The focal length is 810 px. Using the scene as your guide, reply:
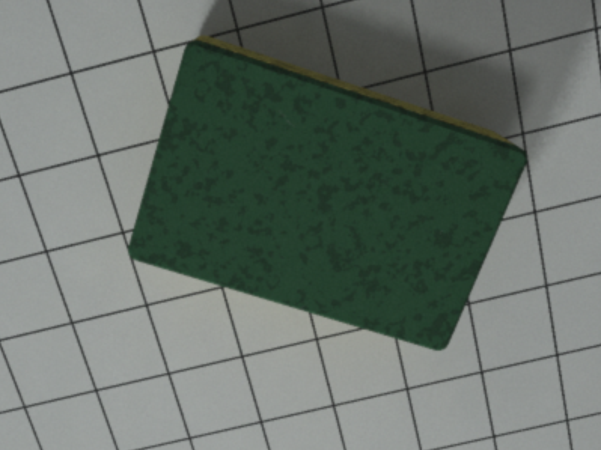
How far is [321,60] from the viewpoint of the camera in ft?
0.726

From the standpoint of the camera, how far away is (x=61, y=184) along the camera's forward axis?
228mm

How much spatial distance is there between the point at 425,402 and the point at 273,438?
4.9 centimetres

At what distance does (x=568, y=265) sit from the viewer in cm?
24.1

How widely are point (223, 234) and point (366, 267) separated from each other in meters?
0.038

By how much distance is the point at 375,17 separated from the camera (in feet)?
0.717

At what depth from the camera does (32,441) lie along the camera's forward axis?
0.250 meters

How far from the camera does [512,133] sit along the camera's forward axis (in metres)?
0.229

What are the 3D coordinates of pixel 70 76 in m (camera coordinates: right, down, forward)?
(-0.063, -0.041, 0.219)

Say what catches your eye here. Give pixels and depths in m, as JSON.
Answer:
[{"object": "sponge", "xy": [323, 194], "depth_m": 0.202}]

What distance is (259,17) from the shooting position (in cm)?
21.7

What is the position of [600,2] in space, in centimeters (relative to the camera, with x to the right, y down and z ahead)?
(7.9, -5.9, 22.0)

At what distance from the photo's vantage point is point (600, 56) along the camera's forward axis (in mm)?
224
